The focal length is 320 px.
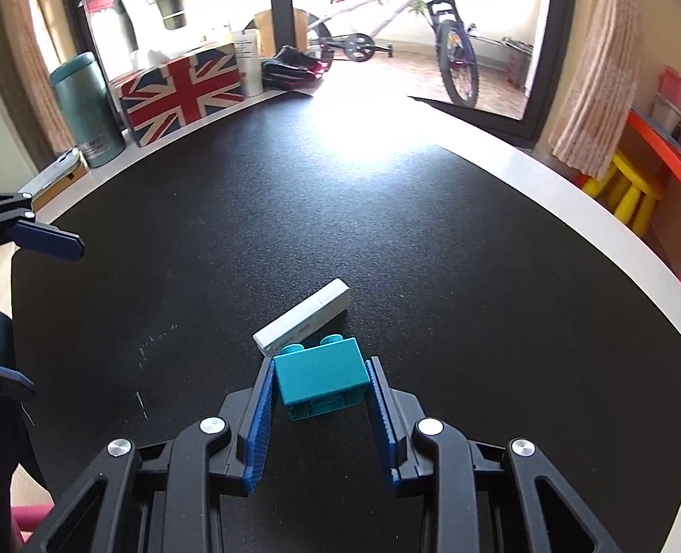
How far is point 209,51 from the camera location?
30.3cm

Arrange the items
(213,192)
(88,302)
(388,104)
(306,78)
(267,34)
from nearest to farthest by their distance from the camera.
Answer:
1. (88,302)
2. (213,192)
3. (388,104)
4. (306,78)
5. (267,34)

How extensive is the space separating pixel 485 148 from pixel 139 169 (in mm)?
393

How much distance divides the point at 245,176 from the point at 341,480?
25.1 centimetres

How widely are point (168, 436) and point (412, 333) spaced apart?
0.148 m

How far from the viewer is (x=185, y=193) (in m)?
0.257

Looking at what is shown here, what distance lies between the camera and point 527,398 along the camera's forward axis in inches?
5.86

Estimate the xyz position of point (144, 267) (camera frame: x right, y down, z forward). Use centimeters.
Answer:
(-14.7, -0.8, 20.4)

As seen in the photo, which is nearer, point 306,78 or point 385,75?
point 306,78

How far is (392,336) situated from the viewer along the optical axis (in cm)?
17.4

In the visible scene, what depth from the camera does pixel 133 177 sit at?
28.2cm

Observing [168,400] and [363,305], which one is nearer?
[168,400]

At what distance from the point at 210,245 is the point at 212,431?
17.1 centimetres

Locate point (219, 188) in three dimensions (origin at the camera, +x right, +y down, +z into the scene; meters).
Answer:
(-0.106, -0.079, 0.259)

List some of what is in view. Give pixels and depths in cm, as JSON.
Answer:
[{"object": "teal canister", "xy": [85, 109], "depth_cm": 25.2}, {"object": "white stick", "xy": [302, 324], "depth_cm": 15.9}, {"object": "white tube", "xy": [249, 62], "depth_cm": 35.6}, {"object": "teal toy brick", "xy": [321, 377], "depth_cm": 10.5}, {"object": "Union Jack box", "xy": [182, 96], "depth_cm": 32.1}]

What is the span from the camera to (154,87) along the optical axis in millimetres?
287

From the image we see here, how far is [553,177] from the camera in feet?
0.939

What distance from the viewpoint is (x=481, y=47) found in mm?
1830
